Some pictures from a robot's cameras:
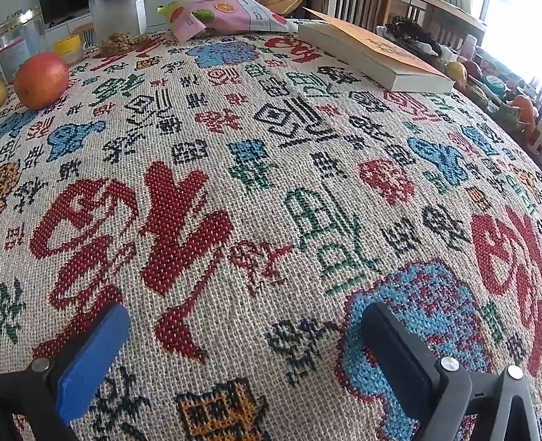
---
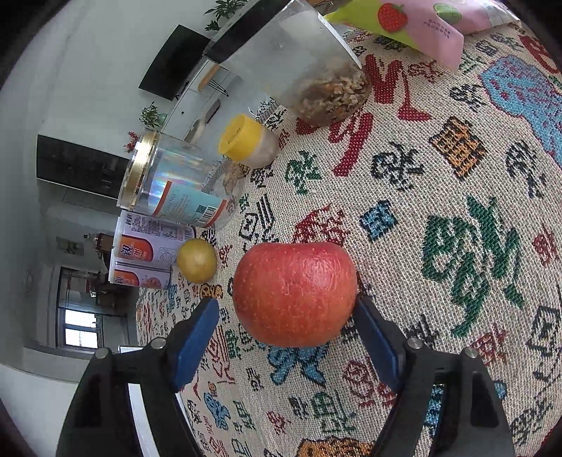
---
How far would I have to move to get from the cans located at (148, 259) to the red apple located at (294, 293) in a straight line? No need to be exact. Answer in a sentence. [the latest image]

The vector from the cans located at (148, 259) to the red apple located at (294, 293) has a length of 26 cm.

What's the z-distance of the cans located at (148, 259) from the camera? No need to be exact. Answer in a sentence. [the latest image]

The camera sees the cans located at (148, 259) at a depth of 26 cm.

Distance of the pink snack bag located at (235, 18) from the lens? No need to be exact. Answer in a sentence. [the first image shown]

The estimated depth of the pink snack bag located at (235, 18) from the camera is 33 cm.

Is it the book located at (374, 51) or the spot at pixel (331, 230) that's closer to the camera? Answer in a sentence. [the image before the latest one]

Of the book located at (374, 51) and the spot at pixel (331, 230), the lower depth value goes to the spot at pixel (331, 230).

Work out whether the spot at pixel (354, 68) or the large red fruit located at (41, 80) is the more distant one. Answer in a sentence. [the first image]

Of the pair the spot at pixel (354, 68) and the large red fruit located at (41, 80), the one farther out is the spot at pixel (354, 68).

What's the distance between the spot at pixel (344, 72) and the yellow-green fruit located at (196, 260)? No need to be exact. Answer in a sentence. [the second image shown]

As the crow flies, the spot at pixel (344, 72) to the yellow-green fruit located at (196, 260) is 23 cm.

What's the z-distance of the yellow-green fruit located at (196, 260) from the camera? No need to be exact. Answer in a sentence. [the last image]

The picture puts the yellow-green fruit located at (196, 260) at a depth of 22 cm.

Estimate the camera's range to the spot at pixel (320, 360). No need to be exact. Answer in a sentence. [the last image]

The depth at the spot at pixel (320, 360) is 13 cm.

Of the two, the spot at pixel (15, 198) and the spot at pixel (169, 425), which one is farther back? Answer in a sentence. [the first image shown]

Between the spot at pixel (15, 198) and the spot at pixel (169, 425), the greater distance from the camera belongs to the spot at pixel (15, 198).

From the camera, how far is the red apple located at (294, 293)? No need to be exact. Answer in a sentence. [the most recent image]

The depth at the red apple located at (294, 293) is 9 cm.

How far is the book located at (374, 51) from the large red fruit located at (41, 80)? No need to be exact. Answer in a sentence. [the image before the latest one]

The book located at (374, 51) and the large red fruit located at (41, 80) are 38 cm apart.

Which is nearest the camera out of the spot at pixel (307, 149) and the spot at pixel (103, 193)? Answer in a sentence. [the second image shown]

From the camera's viewpoint, the closer of the spot at pixel (307, 149) and the spot at pixel (103, 193) is the spot at pixel (307, 149).

